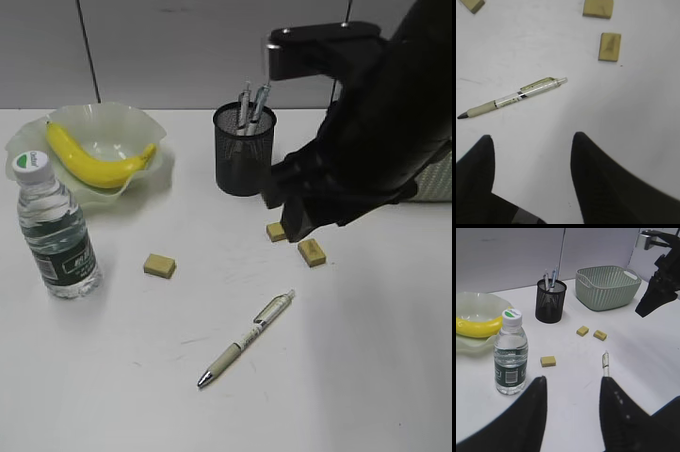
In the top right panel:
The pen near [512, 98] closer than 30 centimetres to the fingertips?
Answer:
yes
